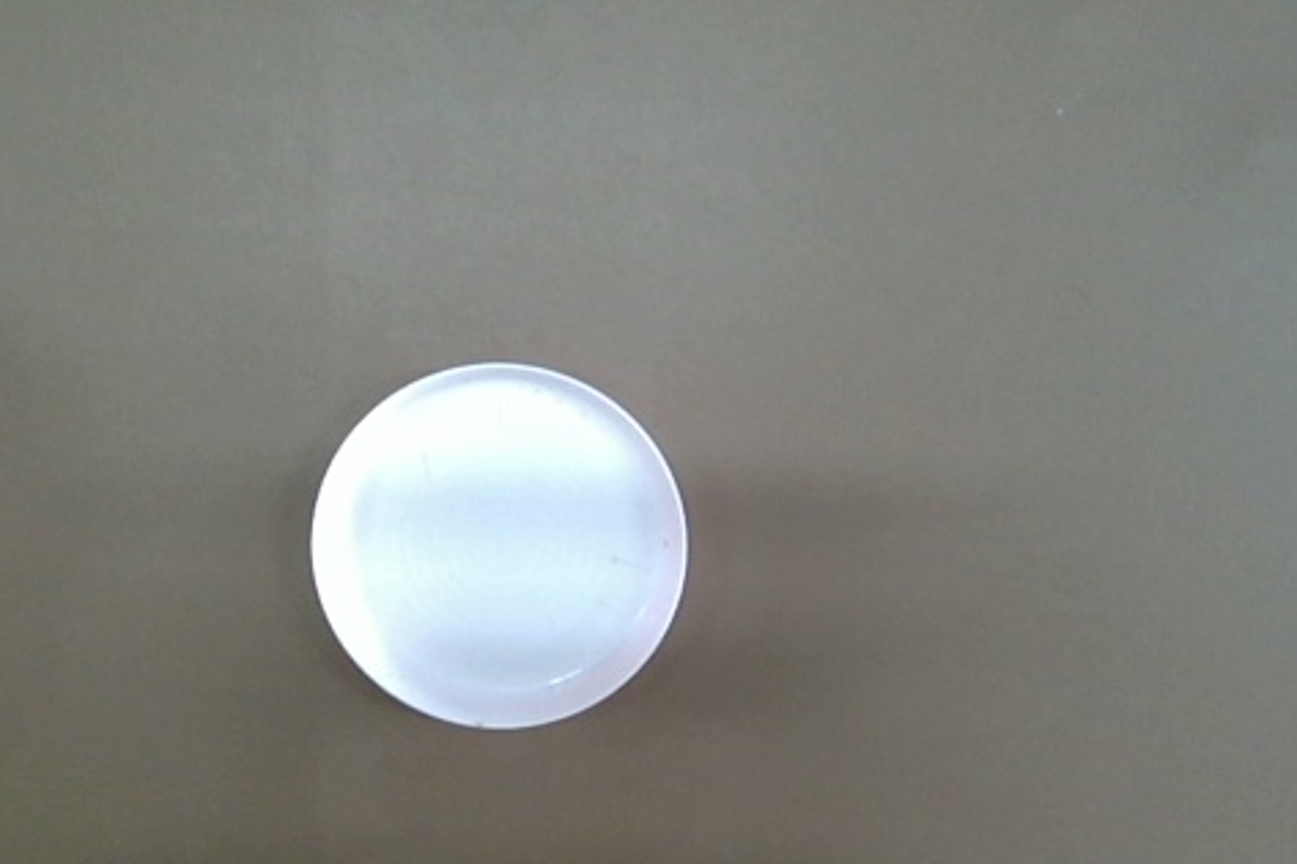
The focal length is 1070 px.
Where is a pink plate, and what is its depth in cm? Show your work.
Pixel: (503, 547)
Endpoints: (311, 545), (686, 545)
Apparent size = 686 - 311 = 375 px
Physical size ≈ 18.7 cm
Distance from the camera = focal length × physical size / apparent size = 1070 × 18.7 / 375 = 53.4 cm
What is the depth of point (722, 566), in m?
0.55
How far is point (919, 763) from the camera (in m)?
0.58
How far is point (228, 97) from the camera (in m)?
0.50
